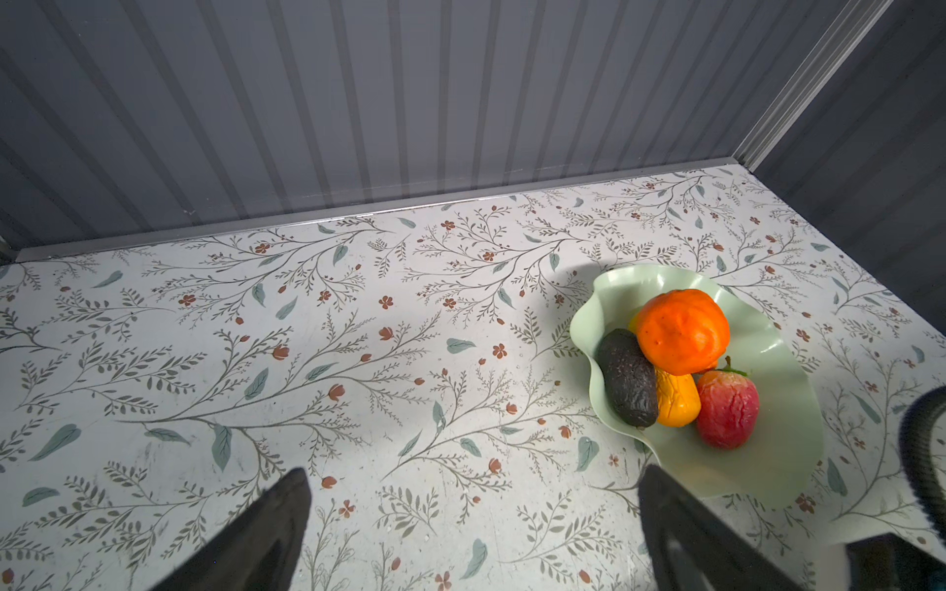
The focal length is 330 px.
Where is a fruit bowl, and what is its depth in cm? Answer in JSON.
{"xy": [766, 469], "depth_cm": 28.2}
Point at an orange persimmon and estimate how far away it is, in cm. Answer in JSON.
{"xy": [681, 327], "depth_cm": 28.6}
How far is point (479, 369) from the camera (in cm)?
35.4
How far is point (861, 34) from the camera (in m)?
0.52
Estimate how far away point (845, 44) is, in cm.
53.2
